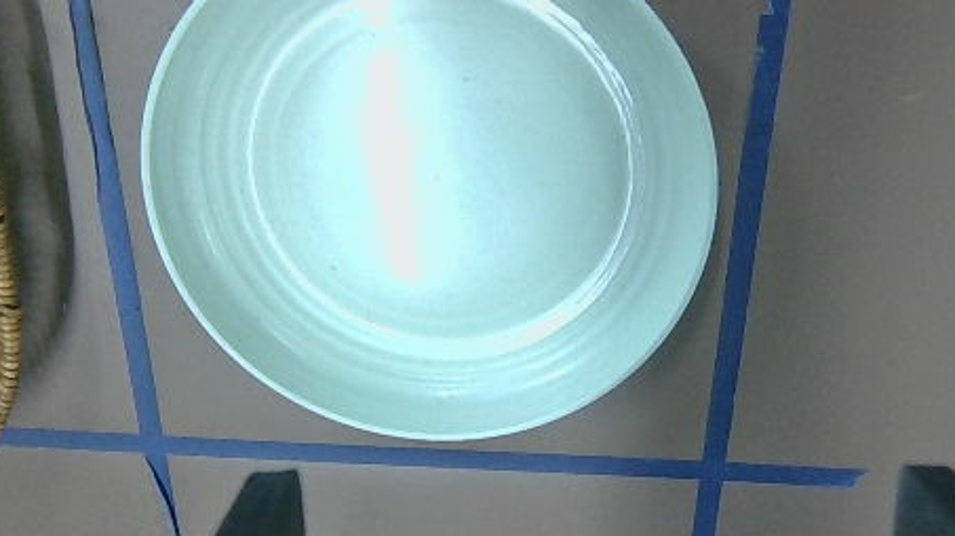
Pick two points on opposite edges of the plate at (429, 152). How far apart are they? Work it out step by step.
Physical span ≈ 19.5 cm
Edges: (142, 169), (715, 169)
Span in the image = 715 - 142 = 573 px
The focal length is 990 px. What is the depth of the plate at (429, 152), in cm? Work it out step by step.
Depth = focal length * physical span / span in the image = 990 * 19.5 / 573 = 33.7 cm
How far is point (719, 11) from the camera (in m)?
0.330
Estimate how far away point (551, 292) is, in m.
0.370
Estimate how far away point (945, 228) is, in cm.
36.0
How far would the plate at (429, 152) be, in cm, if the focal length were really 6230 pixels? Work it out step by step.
Depth = focal length * physical span / span in the image = 6230 * 19.5 / 573 = 212.0 cm
